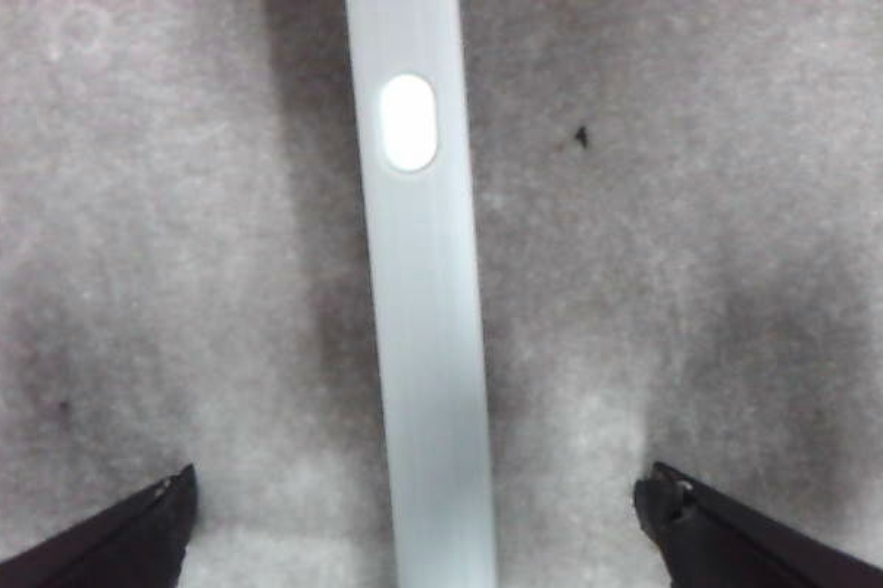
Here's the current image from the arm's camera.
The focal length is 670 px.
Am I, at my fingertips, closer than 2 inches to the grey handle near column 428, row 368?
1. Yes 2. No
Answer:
1
